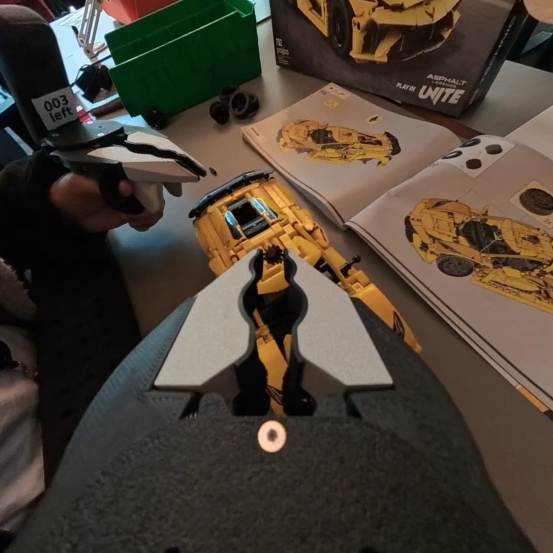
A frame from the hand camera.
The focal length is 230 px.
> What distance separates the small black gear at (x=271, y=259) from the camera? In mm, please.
184mm
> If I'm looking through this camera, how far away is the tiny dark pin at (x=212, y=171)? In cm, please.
37.2cm
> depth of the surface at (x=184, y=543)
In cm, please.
3.7cm
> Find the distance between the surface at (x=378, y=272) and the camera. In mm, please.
247mm
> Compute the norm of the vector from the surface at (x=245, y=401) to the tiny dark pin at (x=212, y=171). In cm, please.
33.4cm
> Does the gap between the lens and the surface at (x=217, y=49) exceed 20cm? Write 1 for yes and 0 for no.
1
